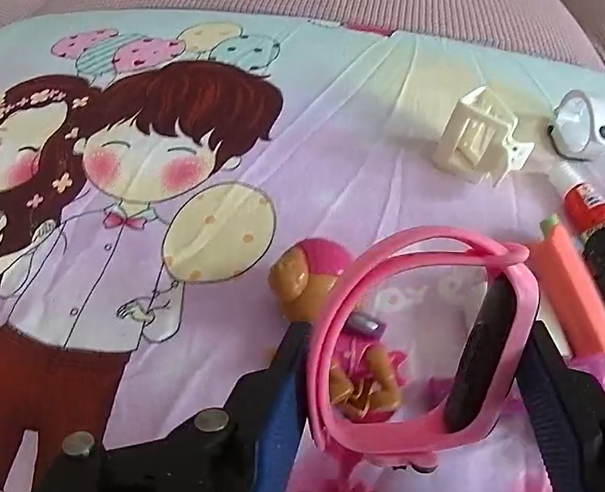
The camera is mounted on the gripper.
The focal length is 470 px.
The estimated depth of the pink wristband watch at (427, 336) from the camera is 0.209 metres.
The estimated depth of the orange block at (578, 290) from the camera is 0.179 metres.
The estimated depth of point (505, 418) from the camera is 0.181 metres.
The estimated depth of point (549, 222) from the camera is 0.227 metres.
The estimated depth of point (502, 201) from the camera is 0.260 metres.
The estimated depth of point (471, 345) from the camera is 0.109 metres.
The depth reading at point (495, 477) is 0.164 metres.
